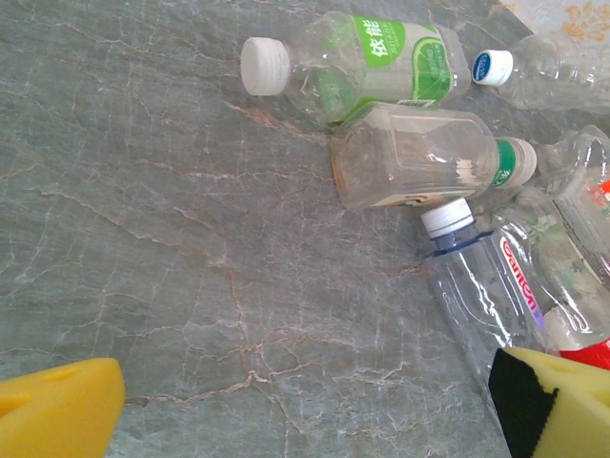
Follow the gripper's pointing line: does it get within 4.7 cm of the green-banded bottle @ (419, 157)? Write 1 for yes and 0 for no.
0
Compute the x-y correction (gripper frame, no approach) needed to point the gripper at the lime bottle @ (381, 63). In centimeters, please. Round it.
5 cm right / 6 cm up.
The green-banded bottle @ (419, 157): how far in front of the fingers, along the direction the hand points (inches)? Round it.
6 in.
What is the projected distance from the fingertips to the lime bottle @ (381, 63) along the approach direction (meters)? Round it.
0.18 m.
